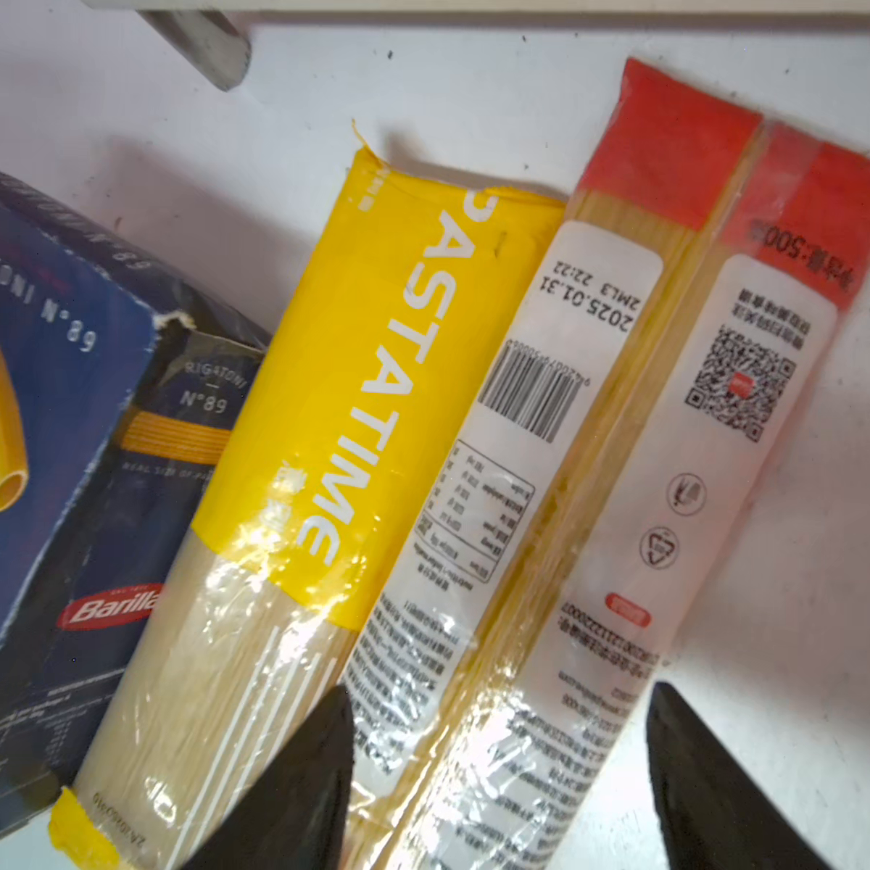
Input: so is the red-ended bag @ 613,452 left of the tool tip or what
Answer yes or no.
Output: no
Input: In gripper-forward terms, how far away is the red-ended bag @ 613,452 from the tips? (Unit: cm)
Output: It's 5.5 cm.
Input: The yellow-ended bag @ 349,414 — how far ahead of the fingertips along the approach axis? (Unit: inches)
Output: About 3.4 in.
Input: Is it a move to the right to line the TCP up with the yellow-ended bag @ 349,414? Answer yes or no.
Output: no
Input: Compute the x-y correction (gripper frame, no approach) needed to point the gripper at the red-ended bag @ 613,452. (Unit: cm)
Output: Move the gripper 3.5 cm right and 2.3 cm up.
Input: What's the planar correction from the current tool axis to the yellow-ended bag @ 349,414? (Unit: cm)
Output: Shift 4.5 cm left and 2.0 cm up.
